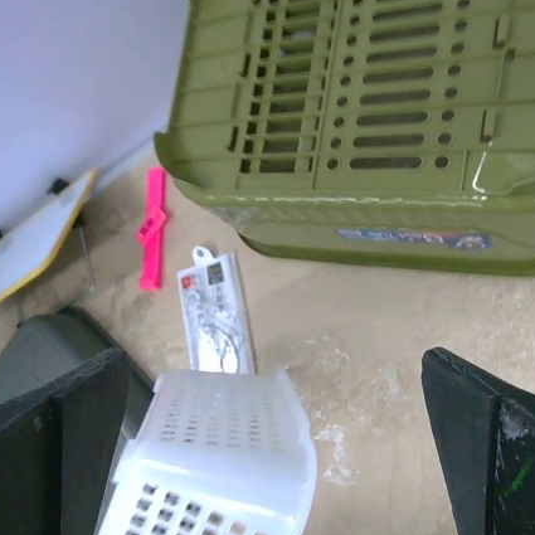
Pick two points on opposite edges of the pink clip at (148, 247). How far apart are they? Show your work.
Actual size ≈ 15.8 cm
Edges: (145, 290), (156, 168)
Size in the image = √((156 − 145)² + (290 − 168)²) = 122 px
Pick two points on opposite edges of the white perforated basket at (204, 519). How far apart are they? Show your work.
Actual size ≈ 11.6 cm
Edges: (116, 485), (314, 485)
Size in the image = 314 − 116 = 198 px
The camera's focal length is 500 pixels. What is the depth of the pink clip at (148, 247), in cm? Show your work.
Distance = focal length × actual size / size in the image = 500 × 15.8 / 122 = 64.8 cm
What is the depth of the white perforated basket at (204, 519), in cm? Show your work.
Distance = focal length × actual size / size in the image = 500 × 11.6 / 198 = 29.3 cm
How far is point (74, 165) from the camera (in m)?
0.67
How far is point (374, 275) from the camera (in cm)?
49.0
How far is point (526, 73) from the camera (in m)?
0.30
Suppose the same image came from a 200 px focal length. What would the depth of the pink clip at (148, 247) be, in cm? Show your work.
Distance = focal length × actual size / size in the image = 200 × 15.8 / 122 = 25.9 cm
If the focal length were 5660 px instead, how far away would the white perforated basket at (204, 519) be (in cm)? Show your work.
Distance = focal length × actual size / size in the image = 5660 × 11.6 / 198 = 331.6 cm
